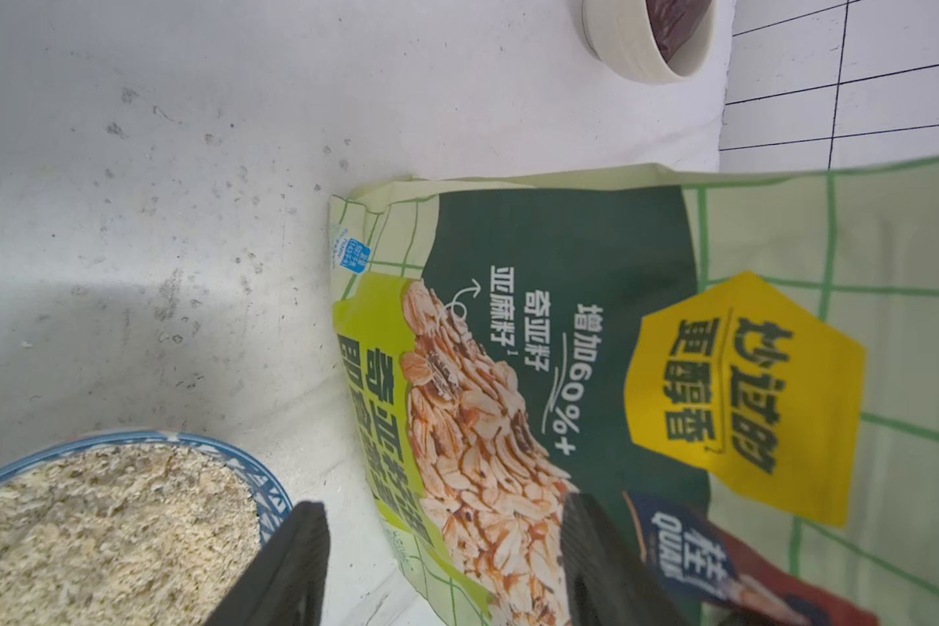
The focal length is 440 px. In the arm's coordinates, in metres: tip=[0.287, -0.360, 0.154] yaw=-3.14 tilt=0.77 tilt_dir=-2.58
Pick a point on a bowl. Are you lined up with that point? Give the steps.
Bowl: at (613, 8)
Where the gripper would land if lowered straight down: (236, 365)
Offset right in the picture ~ 0.224 m
Offset up in the picture ~ 0.188 m
Picture right, in the arm's axes = (cos(yaw), sin(yaw)) = (cos(-3.14), sin(-3.14)) = (-1.000, -0.002)
Picture up, in the arm's axes = (-sin(yaw), cos(yaw)) = (0.002, -1.000)
Move = offset right * picture right + offset up * picture up = 0.224 * (-1.000, -0.002) + 0.188 * (0.002, -1.000) = (-0.224, -0.188) m
Goal = tip + move = (0.287, -0.360) + (-0.224, -0.188) = (0.063, -0.548) m
Distance to move = sqrt((-0.224)**2 + (-0.188)**2) = 0.292 m
Lined up (within 0.02 m)? 0.292 >= 0.02, so no
